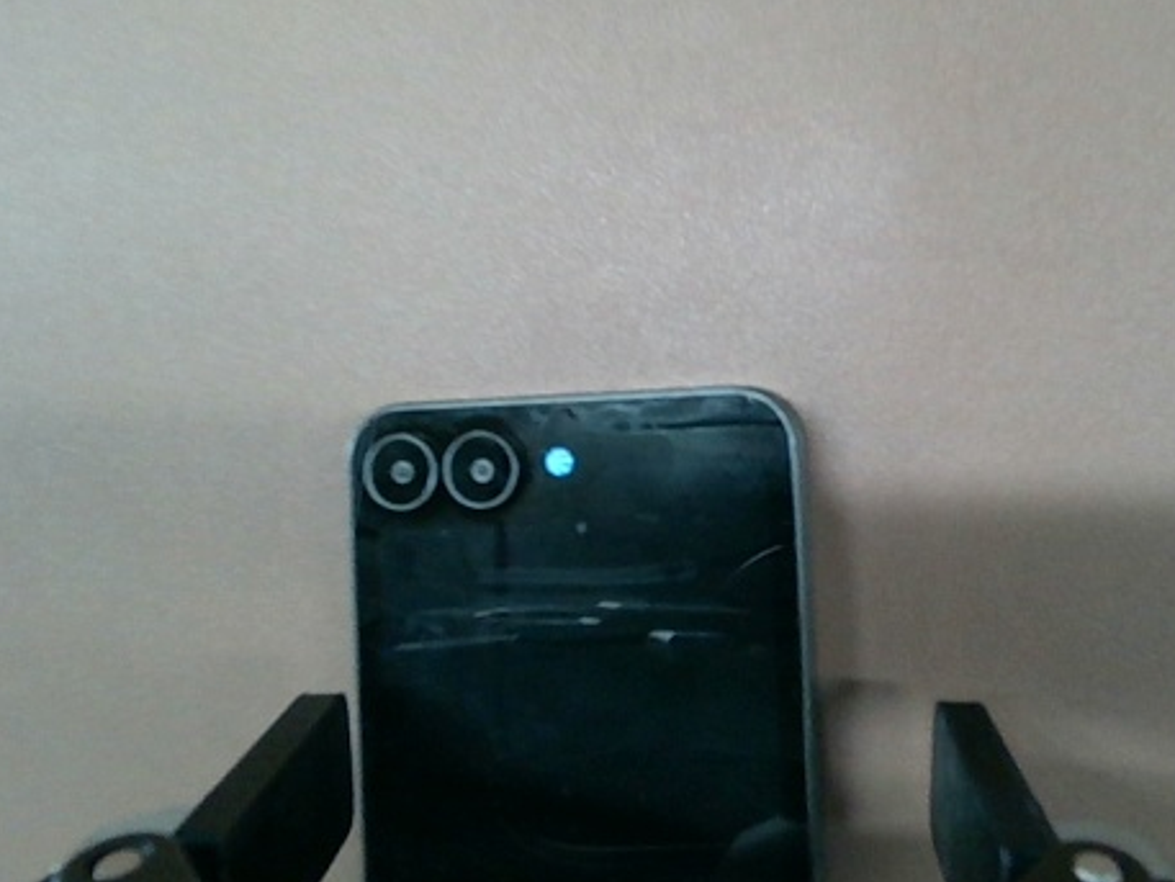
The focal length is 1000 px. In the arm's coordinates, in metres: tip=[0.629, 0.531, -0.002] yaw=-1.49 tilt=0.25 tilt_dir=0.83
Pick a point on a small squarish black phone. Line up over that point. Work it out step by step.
Small squarish black phone: at (582, 667)
Going straight down, the gripper lands at: (650, 726)
Error right in the image ≈ -0.007 m
Error up in the image ≈ 0.014 m
Image right, in the arm's axes = (cos(yaw), sin(yaw)) = (cos(-1.49), sin(-1.49)) = (0.081, -0.997)
Image up, in the arm's axes = (-sin(yaw), cos(yaw)) = (0.997, 0.081)
Move = error right × image right + error up × image up = -0.007 × (0.081, -0.997) + 0.014 × (0.997, 0.081) = (0.013, 0.008) m
Target = tip + move = (0.629, 0.531) + (0.013, 0.008) = (0.642, 0.539) m
Length of the move = √(0.013² + 0.008²) = 0.015 m
Lined up to begin with (within 0.02 m)? 0.015 < 0.02, so yes
